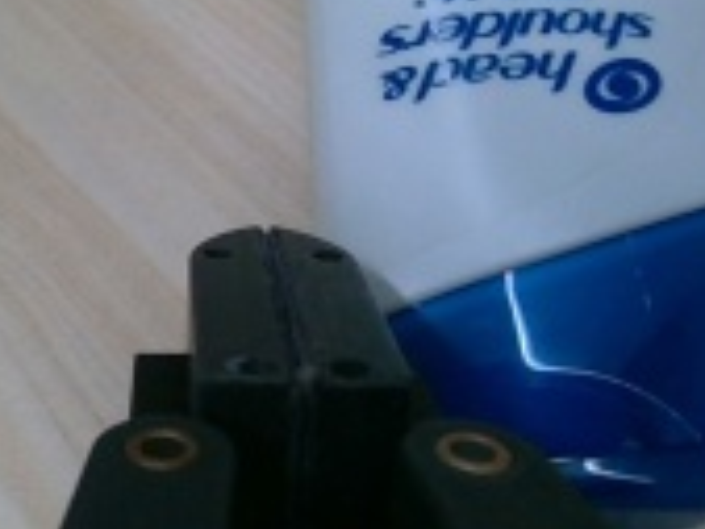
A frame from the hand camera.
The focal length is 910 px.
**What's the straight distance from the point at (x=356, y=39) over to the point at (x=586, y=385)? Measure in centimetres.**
5.6

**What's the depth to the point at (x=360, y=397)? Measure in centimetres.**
7.5

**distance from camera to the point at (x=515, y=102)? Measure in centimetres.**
12.1

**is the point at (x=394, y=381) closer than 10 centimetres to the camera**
Yes

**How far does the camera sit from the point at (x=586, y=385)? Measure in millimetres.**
114

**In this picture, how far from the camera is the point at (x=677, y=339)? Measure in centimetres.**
11.6

